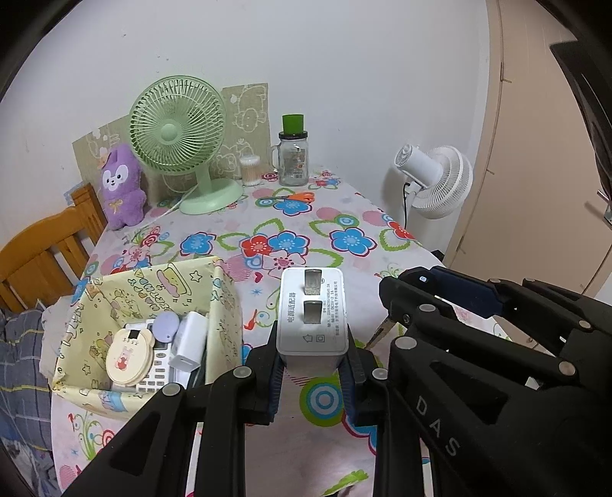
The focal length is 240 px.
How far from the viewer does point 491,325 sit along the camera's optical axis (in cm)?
26.8

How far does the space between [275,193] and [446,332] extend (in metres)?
0.553

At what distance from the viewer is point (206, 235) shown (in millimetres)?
437

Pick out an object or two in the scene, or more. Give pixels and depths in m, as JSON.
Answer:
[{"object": "white two-pronged charger", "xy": [312, 314], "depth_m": 0.087}]

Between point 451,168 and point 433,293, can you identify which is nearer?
point 433,293

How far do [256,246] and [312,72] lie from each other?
54.7 cm

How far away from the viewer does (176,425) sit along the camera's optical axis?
5.1 centimetres

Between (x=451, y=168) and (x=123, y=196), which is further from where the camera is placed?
(x=451, y=168)

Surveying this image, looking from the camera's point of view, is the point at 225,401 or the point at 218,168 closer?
the point at 225,401

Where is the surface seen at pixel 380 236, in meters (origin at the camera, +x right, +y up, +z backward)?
(0.136, 0.058, -0.425)

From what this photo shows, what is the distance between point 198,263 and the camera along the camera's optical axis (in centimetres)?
23.2

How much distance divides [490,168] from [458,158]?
1.627 feet

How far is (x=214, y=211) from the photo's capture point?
0.508 m

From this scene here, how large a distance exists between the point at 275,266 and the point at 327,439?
0.849ft

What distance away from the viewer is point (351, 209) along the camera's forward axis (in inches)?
19.59

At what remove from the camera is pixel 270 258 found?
0.374 m

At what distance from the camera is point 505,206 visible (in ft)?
2.686

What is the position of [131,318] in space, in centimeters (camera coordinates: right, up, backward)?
(-24.4, -7.0, -25.3)
